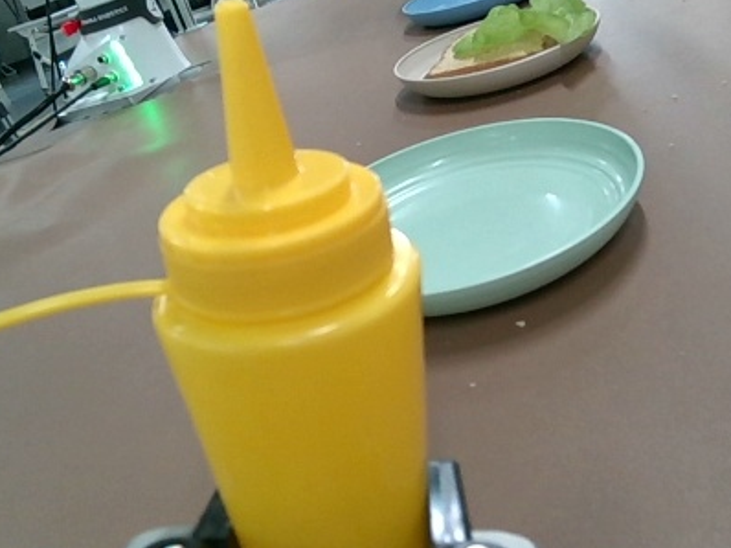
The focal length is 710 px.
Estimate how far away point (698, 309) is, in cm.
29.2
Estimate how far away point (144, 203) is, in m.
0.642
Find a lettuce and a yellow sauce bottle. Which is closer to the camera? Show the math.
Lettuce: pixel (561, 17), depth ≈ 59.3 cm
Yellow sauce bottle: pixel (287, 313), depth ≈ 9.2 cm
Compare the depths: 9.2 < 59.3
Closer: yellow sauce bottle
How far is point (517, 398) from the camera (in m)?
0.278
